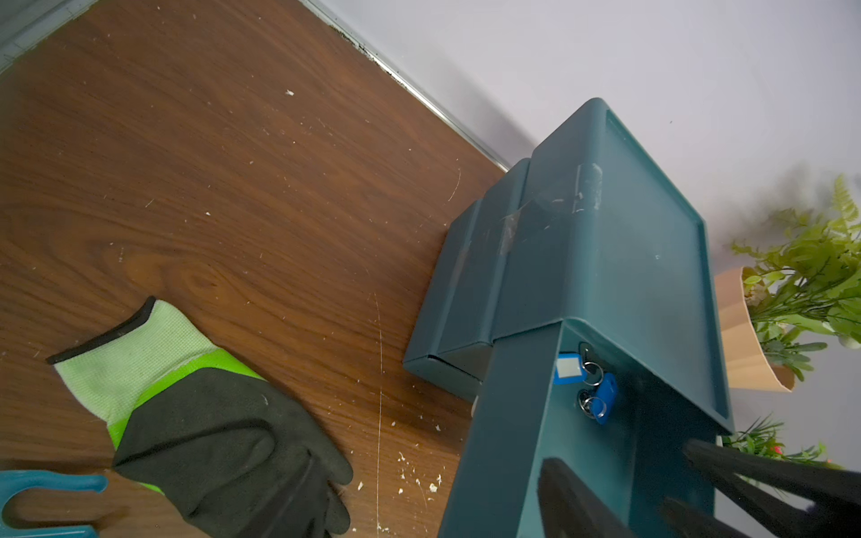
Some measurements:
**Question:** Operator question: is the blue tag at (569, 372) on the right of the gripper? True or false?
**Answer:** true

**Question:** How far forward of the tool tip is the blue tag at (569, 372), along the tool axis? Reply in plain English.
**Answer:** Only counting the approach direction, the blue tag at (569, 372) is forward of the fingertip plane by 0.132 m.

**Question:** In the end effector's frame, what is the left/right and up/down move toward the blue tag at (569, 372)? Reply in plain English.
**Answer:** Aligning the claw with the blue tag at (569, 372) in the gripper's own frame takes 0.115 m right and 0.080 m down.

